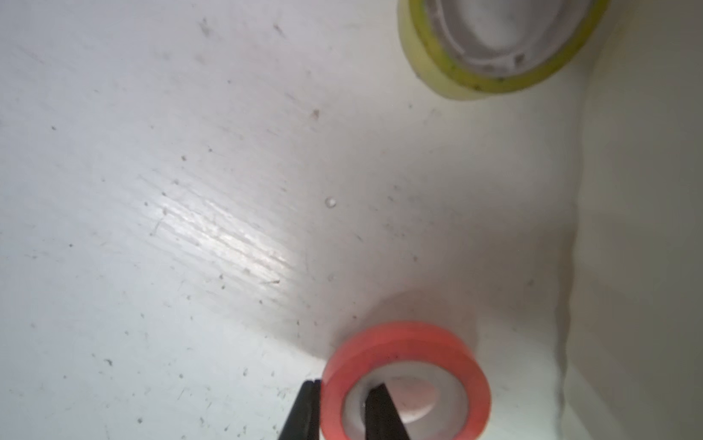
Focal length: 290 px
Query: Check whether the distance from the camera to the spot at (4, 169) exceeds 7 in. Answer yes or no.
Result: No
Query: closer one? the spot at (355, 326) / the spot at (301, 76)
Result: The spot at (301, 76)
Query: What's the camera's distance to the spot at (342, 70)?
Result: 3.1 in
Query: the depth at the spot at (199, 145)?
Result: 3.4 in
Query: So how far away from us is the spot at (402, 15) in this picture?
Result: 2.8 in
Query: how far between the spot at (402, 15) and the spot at (355, 326)
Result: 3.5 in
Query: Can you tell how far the spot at (439, 199) is from the camera?
Result: 3.5 in
